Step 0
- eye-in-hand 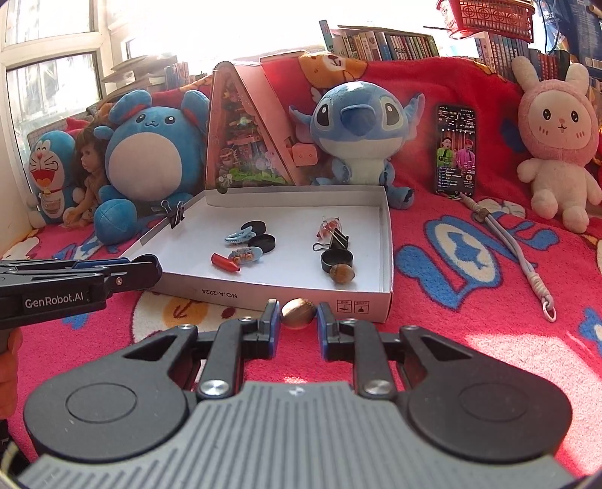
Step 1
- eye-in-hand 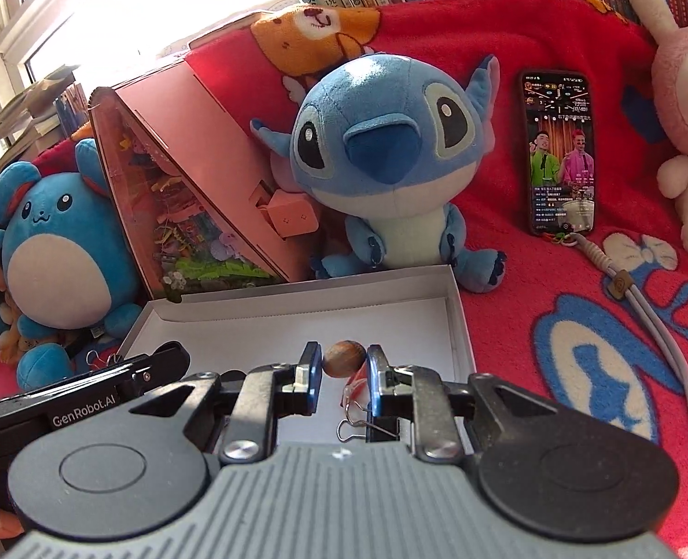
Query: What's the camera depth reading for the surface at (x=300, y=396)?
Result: around 9.0 centimeters
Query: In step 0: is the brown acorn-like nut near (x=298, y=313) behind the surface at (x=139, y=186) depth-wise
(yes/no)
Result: no
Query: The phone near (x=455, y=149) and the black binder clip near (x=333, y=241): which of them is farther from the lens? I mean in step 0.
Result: the phone
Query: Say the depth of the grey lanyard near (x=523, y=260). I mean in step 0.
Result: around 23.7 centimeters
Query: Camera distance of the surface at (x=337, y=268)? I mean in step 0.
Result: around 26.1 centimeters
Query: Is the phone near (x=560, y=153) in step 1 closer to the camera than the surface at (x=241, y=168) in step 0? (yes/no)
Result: yes
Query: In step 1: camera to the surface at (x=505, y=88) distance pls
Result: around 25.3 centimeters
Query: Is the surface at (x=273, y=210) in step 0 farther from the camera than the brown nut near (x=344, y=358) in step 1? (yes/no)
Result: yes
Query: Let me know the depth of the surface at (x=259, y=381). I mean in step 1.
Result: around 8.7 centimeters
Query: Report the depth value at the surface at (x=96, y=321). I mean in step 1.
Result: around 31.1 centimeters
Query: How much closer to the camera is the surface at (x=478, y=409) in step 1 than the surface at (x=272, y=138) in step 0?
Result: 31.7 centimeters
